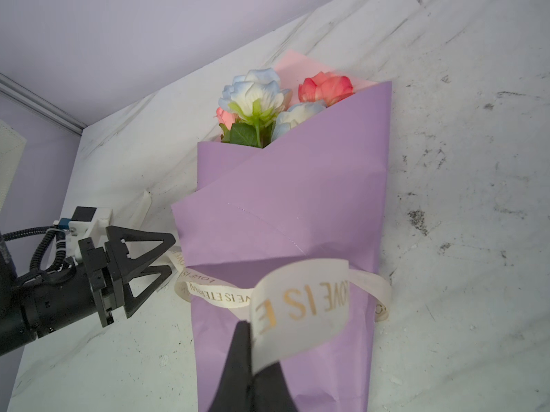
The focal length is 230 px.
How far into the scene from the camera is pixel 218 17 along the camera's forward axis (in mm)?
428

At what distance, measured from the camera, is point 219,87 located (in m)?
0.45

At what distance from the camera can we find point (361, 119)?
10.87 inches

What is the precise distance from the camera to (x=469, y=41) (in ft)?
1.01

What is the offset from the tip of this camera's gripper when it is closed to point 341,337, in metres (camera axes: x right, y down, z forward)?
(0.076, 0.074, 0.147)

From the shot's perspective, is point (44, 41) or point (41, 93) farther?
point (41, 93)

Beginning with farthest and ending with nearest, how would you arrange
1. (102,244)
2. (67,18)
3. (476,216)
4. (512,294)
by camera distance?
(67,18) > (102,244) > (476,216) > (512,294)

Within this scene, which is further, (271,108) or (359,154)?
(271,108)

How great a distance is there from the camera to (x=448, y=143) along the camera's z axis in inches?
11.13

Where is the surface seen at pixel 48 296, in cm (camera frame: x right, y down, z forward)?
(-22.8, 8.5, 21.0)

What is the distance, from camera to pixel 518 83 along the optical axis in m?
0.28

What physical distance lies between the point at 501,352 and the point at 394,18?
1.299 ft

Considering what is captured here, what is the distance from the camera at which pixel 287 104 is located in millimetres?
329

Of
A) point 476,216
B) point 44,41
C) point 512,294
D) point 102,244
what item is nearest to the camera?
point 512,294

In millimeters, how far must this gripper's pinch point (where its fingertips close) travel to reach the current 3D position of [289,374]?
196

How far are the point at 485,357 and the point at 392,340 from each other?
0.07 meters

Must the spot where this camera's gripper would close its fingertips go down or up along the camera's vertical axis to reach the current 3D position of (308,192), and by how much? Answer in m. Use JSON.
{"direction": "up", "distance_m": 0.064}

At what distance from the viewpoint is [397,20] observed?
13.82 inches

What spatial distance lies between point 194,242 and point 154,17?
420 millimetres

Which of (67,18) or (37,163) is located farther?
(37,163)

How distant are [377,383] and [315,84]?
31.6 centimetres

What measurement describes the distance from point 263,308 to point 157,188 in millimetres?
428

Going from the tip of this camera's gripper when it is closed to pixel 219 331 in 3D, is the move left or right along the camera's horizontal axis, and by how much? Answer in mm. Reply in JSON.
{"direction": "left", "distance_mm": 56}

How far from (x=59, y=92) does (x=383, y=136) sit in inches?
30.02

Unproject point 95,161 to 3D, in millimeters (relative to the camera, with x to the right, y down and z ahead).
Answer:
(-469, -110, 552)

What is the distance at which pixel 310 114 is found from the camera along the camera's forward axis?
0.910ft

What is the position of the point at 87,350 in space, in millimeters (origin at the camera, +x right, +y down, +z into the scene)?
(-335, 242, 383)
